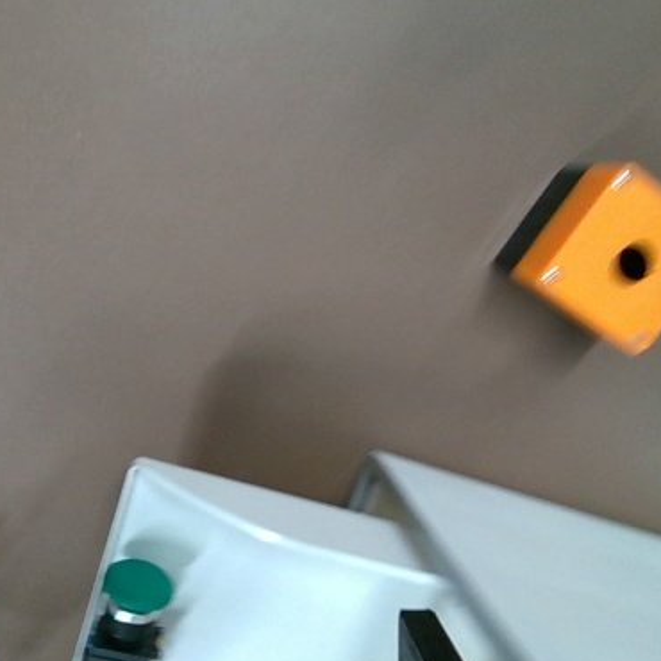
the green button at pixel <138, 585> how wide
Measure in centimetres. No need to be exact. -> 3
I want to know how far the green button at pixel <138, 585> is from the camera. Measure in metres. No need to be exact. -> 0.35
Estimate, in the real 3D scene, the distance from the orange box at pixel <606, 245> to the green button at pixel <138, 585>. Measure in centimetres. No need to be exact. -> 30
